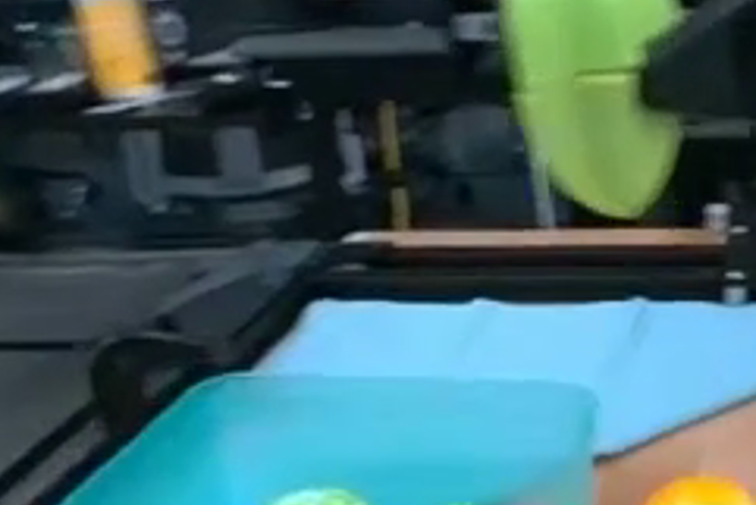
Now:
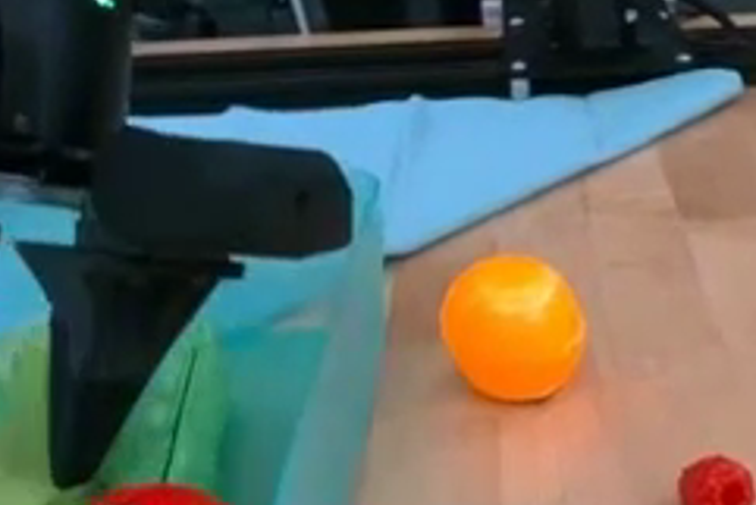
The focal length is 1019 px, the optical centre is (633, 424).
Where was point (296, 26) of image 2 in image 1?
[537, 218]
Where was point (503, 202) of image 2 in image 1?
[709, 408]
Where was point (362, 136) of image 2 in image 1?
[585, 334]
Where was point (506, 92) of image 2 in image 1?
[722, 298]
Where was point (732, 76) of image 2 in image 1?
out of view
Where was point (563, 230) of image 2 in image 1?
out of view
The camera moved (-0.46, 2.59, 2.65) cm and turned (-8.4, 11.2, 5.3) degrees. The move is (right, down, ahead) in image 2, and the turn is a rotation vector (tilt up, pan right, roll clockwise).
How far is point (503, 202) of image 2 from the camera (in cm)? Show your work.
Same point in image 1: (709, 408)
Lens distortion: small
With the camera's turn undone = (709, 408) rotated by (8.4, -11.2, -5.3) degrees = (500, 259)
Shift in y = 259 - 202 = 57 px
Pixels from centre = 259 - 424 = -165 px
Depth = (focal length * move down - pixels from centre * move ahead) / shift = (1019 * 2.59 - (-165) * 2.65) / 57 = (2639.21 - (-437.25)) / 57 = 3076.46 / 57 = 54.0 cm
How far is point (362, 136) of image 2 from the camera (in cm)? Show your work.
Same point in image 1: (585, 334)
Lens distortion: small
With the camera's turn undone = (585, 334) rotated by (8.4, -11.2, -5.3) degrees = (361, 190)
Shift in y = 190 - 136 = 54 px
Pixels from centre = 190 - 424 = -234 px
Depth = (focal length * move down - pixels from centre * move ahead) / shift = (1019 * 2.59 - (-234) * 2.65) / 54 = (2639.21 - (-620.1)) / 54 = 3259.31 / 54 = 60.4 cm
